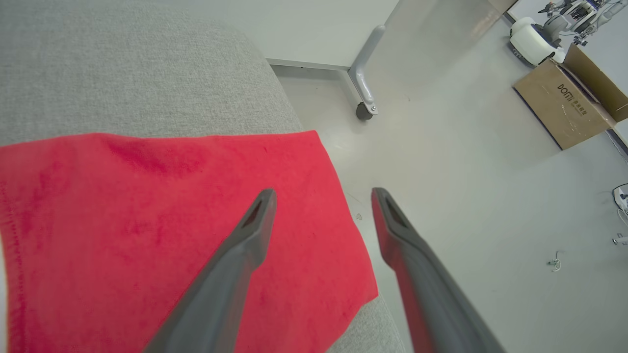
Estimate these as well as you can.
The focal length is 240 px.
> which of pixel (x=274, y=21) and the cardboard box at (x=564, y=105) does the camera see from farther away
cardboard box at (x=564, y=105)
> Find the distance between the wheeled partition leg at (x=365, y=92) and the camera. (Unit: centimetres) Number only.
84.3
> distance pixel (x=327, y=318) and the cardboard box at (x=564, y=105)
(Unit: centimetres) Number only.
196.6
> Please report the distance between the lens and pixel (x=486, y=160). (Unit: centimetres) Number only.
106.6
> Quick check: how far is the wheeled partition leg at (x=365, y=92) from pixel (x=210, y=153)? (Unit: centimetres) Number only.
78.1
